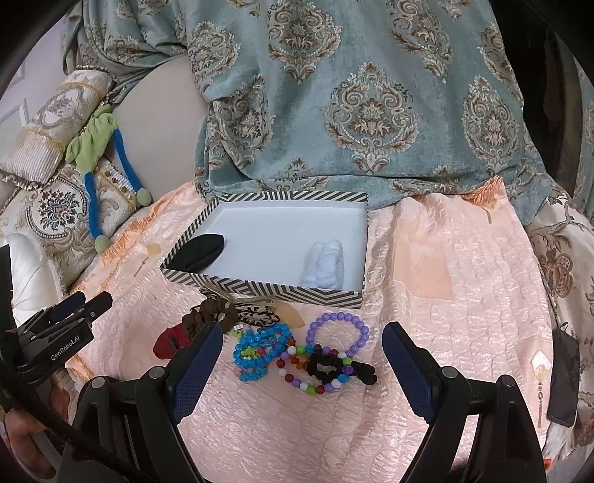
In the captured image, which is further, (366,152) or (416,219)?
(366,152)

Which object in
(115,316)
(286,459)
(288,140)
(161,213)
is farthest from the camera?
(161,213)

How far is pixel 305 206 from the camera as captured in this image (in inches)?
17.53

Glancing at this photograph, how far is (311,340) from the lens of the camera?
0.824 feet

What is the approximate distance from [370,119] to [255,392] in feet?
1.714

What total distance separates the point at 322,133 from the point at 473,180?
1.200ft

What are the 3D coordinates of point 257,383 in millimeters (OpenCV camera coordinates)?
(-46, 130, 223)

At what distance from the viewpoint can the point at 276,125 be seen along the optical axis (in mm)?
453

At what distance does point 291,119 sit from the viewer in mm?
448

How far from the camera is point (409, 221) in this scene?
346 mm

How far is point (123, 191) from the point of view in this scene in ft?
2.143

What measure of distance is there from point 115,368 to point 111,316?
92mm

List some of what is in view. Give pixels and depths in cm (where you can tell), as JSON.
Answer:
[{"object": "black scrunchie", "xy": [327, 366], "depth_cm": 21.5}, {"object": "blue bracelet", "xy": [256, 353]}, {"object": "multicolour bead bracelet", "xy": [297, 379]}, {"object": "striped box", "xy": [260, 290], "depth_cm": 29.5}, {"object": "purple bracelet", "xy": [338, 331]}, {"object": "pale blue scrunchie", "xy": [325, 264], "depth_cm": 27.9}]

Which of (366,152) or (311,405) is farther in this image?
(366,152)

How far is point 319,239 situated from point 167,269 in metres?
0.256

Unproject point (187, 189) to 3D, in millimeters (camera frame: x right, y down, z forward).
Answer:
(-327, -218, 588)

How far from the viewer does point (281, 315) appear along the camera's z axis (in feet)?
0.942

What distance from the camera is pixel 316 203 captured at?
0.435 meters
